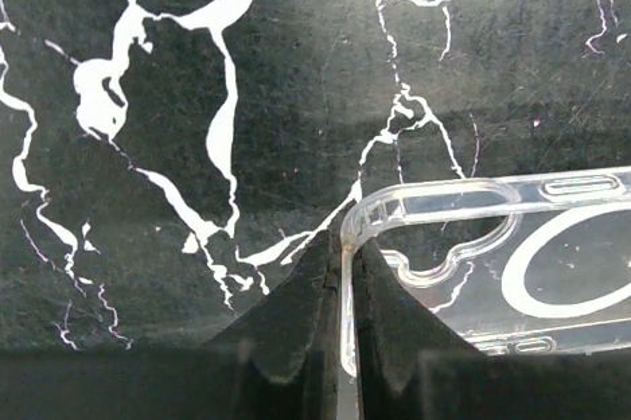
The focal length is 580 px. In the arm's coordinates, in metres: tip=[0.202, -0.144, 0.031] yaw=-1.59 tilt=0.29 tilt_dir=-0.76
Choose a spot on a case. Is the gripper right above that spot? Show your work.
Case: at (589, 261)
Spot straight below the gripper: (335, 203)
Error right in the picture: about 0.087 m
Error up in the picture: about -0.040 m
Picture right, in the arm's axes = (cos(yaw), sin(yaw)) = (cos(-1.59), sin(-1.59)) = (-0.019, -1.000)
Picture up, in the arm's axes = (-sin(yaw), cos(yaw)) = (1.000, -0.019)
Move = error right * picture right + error up * picture up = 0.087 * (-0.019, -1.000) + (-0.040) * (1.000, -0.019) = (-0.042, -0.086) m
Goal = tip + move = (0.202, -0.144) + (-0.042, -0.086) = (0.160, -0.230) m
Length of the move = sqrt((-0.042)^2 + (-0.086)^2) = 0.096 m
Lined up (within 0.02 m)? 0.096 >= 0.02, so no
